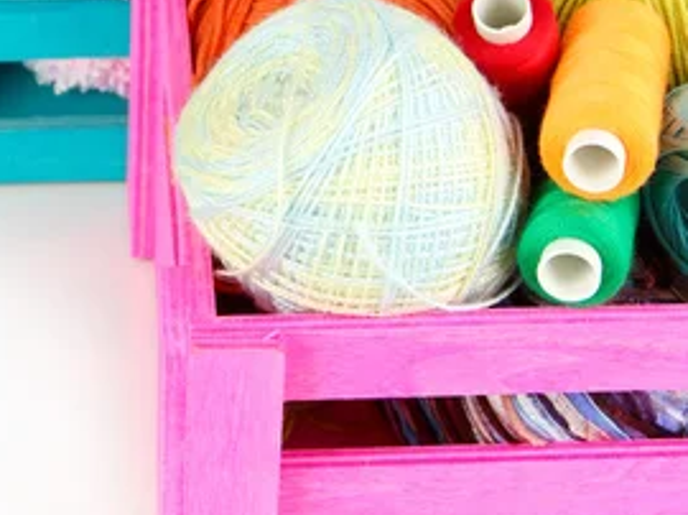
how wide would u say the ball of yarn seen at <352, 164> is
Around 0.078 meters.
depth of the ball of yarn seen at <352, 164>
Around 0.669 meters.
